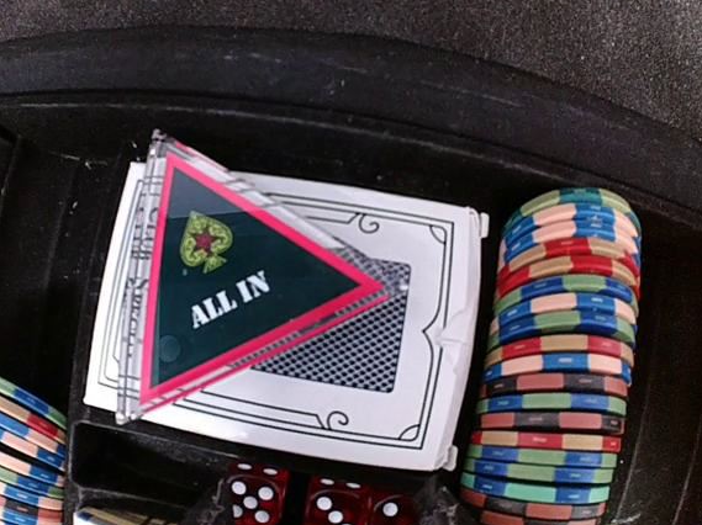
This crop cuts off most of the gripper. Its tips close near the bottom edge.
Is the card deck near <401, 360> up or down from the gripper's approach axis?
up
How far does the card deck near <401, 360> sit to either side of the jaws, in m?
right by 0.015 m
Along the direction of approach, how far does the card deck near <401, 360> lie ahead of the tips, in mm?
10 mm
